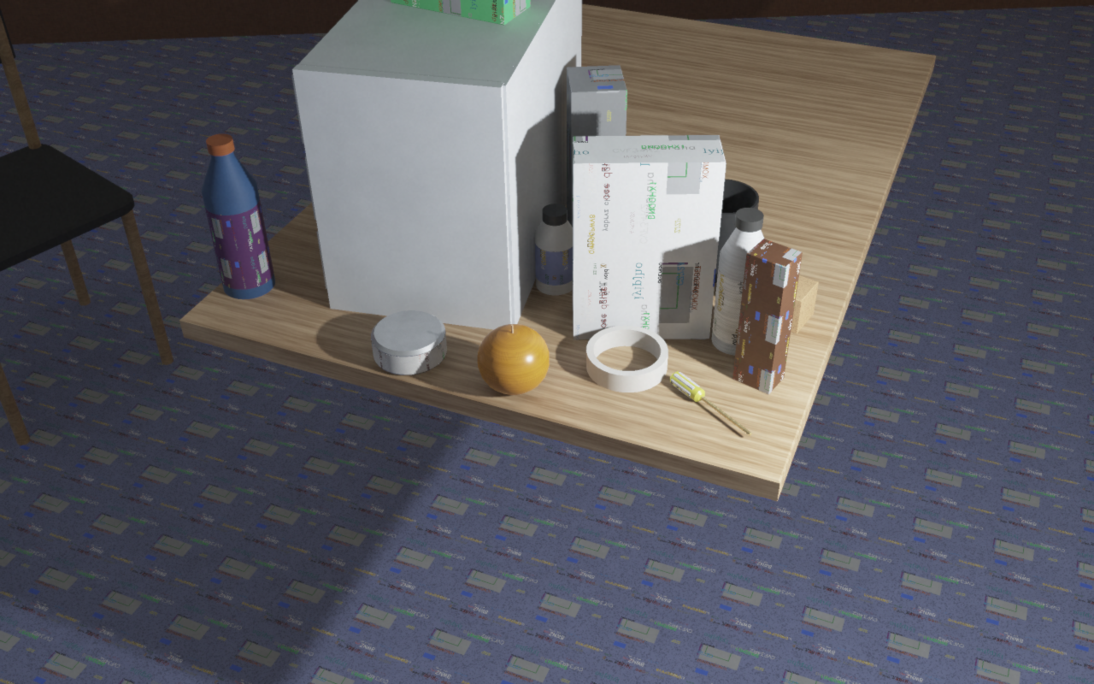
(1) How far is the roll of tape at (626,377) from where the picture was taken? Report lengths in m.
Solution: 1.25 m
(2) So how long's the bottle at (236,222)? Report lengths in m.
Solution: 0.21 m
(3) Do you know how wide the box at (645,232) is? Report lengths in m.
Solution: 0.16 m
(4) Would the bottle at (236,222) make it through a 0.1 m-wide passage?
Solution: Yes
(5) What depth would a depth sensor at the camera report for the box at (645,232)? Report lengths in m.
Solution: 1.25 m
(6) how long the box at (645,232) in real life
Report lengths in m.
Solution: 0.23 m
